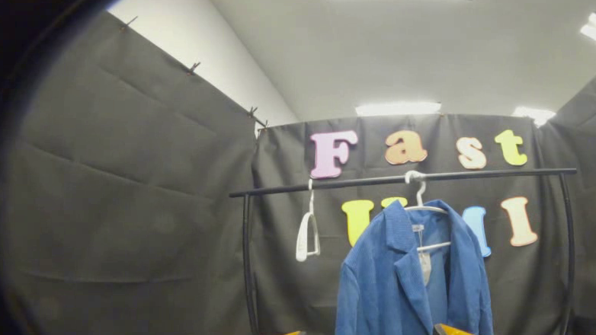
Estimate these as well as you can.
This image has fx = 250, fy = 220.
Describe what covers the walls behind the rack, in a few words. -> dark fabric curtains
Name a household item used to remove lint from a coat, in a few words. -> a lint roller
How far is the black rail at pixel (408, 180) from me, looking through this camera? Tell me briefly. -> 53.8cm from the camera.
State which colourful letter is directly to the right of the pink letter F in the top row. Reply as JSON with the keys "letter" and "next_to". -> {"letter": "a", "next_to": "F"}
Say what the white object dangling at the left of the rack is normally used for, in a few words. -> hanging up clothes
Depth reading at the blue jacket at pixel (399, 319)? Answer in a sentence. -> It's roughly 34.1cm from the lens.
